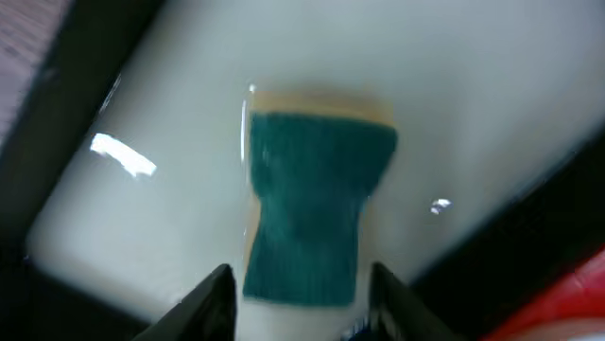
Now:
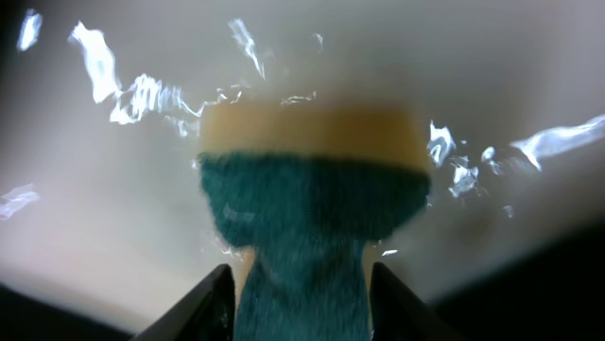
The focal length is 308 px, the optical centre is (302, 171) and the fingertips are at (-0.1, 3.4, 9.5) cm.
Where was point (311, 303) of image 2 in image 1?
[314, 251]
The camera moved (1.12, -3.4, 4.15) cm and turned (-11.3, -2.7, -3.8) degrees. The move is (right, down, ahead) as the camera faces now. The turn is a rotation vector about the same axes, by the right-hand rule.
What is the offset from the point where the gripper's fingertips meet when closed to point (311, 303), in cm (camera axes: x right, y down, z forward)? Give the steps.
In image 1: (314, 251)
Lens distortion: small
Corrected for the turn = (314, 251) rotated by (11.3, 2.7, 3.8) degrees = (325, 190)
Shift in y = 190 - 303 = -113 px
Pixels from centre = 190 - 171 = 19 px
Depth = (focal length * move down - pixels from centre * move ahead) / shift = (308 * (-3.4) - 19 * 4.15) / (-113) = (-1047.2 - 78.85) / (-113) = -1126.05 / (-113) = 10.0 cm
Right of the camera = (x - centre x) * depth / focal length = (311 - 302) * 10.0 / 308 = 0.3 cm
Down from the camera = (y - centre y) * depth / focal length = (303 - 171) * 10.0 / 308 = 4.3 cm
From the fingertips = (right, down, depth) - fingertips = (0.3, 4.3, 10.0) - (-0.1, 3.4, 9.5) = (0.4, 0.9, 0.5) cm
Between the fingers? maybe
